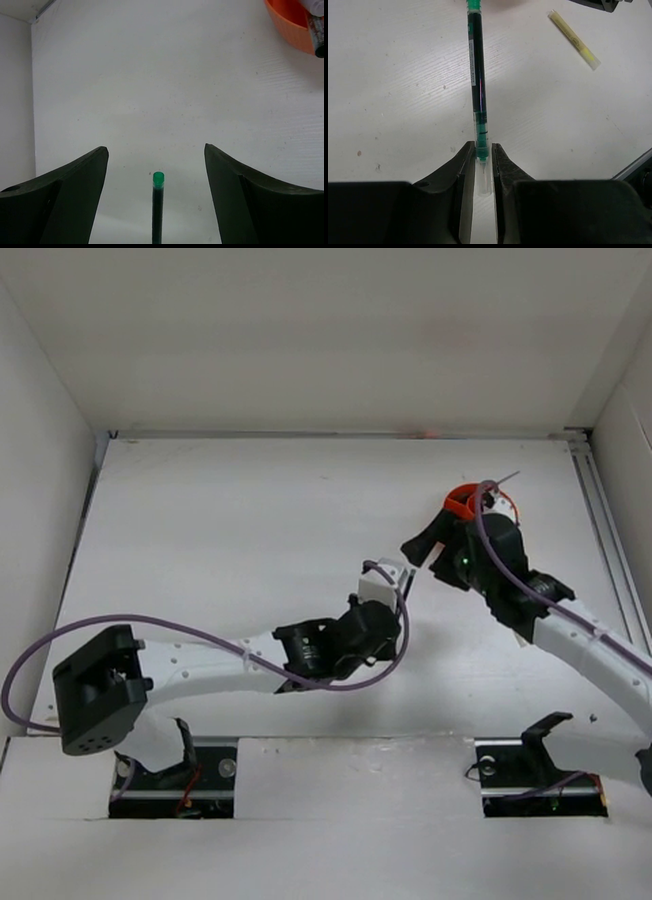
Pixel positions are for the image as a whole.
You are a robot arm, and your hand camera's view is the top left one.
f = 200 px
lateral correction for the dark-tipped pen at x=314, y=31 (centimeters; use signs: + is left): -11
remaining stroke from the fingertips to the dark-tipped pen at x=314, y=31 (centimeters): 5
